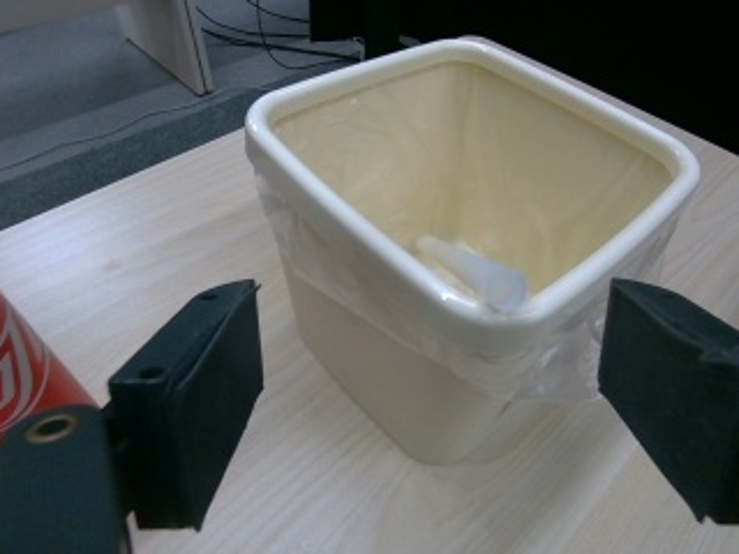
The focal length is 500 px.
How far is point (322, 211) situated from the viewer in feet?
0.604

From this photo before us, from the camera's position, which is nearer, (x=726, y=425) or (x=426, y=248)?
(x=726, y=425)

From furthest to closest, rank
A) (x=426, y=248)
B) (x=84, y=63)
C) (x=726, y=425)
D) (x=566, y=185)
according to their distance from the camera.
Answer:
(x=84, y=63)
(x=426, y=248)
(x=566, y=185)
(x=726, y=425)

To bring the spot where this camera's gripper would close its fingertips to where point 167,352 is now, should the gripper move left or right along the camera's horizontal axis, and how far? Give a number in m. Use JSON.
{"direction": "left", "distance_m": 0.044}

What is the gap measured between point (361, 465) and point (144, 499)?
8.52 inches

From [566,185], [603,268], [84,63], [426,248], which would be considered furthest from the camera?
[84,63]

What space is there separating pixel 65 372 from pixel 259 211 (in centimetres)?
20.5

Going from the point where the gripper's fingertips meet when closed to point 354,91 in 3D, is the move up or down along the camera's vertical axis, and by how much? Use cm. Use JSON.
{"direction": "up", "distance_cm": 10.1}

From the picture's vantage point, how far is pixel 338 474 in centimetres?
26.9

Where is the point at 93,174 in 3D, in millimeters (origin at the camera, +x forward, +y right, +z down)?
(1403, -752, -281)

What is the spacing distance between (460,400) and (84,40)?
7.234 feet

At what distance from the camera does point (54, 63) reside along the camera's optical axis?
178.0 centimetres

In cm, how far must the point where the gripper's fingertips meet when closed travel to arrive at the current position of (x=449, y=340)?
5.6

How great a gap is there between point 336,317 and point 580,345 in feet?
0.364

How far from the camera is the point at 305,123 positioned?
0.802ft

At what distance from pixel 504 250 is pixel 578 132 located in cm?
10.1

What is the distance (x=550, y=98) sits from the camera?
10.19 inches

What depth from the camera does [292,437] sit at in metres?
0.282

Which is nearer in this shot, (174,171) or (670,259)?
(670,259)

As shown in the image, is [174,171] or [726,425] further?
[174,171]

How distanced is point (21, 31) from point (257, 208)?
2.115 m

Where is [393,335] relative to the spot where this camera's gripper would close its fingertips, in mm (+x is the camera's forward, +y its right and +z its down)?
(84, -6, 16)

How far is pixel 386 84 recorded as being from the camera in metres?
0.266

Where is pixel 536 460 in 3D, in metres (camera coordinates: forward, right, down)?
(0.276, 0.094, 0.103)

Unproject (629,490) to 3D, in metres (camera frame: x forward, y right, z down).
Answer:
(0.266, 0.142, 0.117)

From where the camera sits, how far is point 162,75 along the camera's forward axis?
1.746m

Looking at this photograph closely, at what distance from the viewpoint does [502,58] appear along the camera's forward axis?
270 mm
